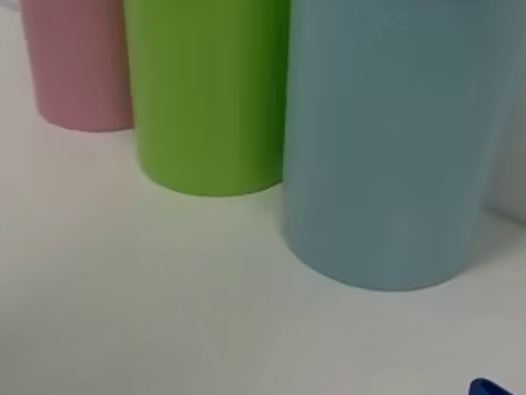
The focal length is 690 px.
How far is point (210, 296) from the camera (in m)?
0.486
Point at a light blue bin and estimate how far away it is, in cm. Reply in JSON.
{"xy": [404, 74], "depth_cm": 39.6}
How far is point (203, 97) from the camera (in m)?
0.540
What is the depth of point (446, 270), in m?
0.492
